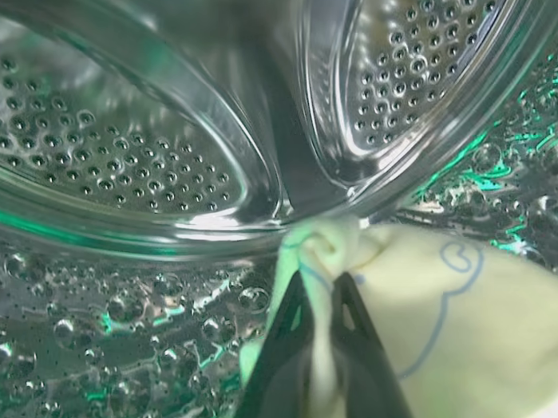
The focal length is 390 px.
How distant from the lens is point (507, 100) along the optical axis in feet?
0.859

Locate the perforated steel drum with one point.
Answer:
(44, 129)

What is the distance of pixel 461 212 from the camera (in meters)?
0.280

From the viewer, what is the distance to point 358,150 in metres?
0.324

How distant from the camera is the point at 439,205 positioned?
0.966 ft

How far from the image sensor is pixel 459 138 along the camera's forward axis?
0.287m

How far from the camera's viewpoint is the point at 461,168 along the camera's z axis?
11.37 inches

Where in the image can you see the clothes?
(507, 345)

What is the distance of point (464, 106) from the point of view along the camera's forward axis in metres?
0.281
